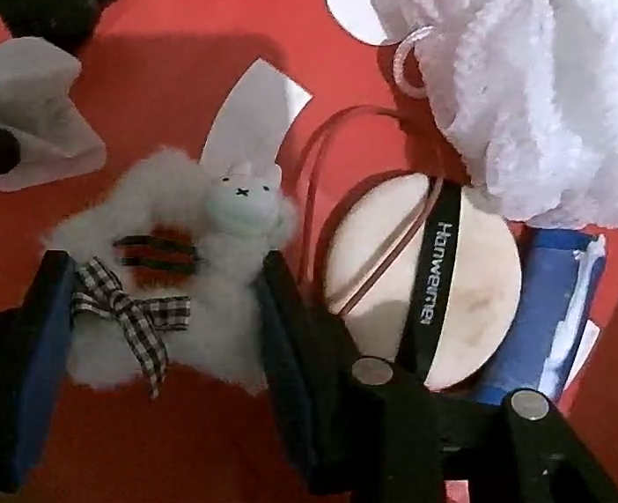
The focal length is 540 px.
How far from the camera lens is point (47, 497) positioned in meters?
0.116

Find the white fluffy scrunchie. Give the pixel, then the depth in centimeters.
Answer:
[162,272], 11.8 centimeters

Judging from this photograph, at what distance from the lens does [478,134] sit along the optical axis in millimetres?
124

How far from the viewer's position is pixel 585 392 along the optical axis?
0.148 meters

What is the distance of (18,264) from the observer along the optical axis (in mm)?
127

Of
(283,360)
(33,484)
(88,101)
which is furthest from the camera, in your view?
(88,101)

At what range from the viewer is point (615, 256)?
160 mm

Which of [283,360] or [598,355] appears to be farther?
[598,355]

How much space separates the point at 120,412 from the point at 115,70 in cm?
9.5

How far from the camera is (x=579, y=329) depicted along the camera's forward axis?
0.137 metres

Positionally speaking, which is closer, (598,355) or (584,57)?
(584,57)

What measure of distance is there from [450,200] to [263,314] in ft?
0.194

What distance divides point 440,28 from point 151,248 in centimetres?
9.2

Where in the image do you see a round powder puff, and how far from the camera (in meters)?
(426, 290), 0.133 meters

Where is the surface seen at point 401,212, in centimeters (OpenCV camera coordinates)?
(2.3, -0.9, 13.6)

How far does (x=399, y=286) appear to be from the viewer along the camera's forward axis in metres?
0.133

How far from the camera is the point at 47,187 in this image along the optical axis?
0.132 meters

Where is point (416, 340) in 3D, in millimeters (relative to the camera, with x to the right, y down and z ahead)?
(27, 22, 131)
